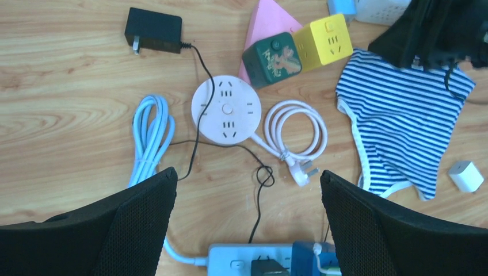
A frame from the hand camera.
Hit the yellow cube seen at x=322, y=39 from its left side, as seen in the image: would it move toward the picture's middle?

no

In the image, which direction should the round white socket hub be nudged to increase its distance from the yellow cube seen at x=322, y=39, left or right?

left

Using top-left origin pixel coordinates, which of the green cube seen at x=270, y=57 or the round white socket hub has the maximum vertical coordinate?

the round white socket hub

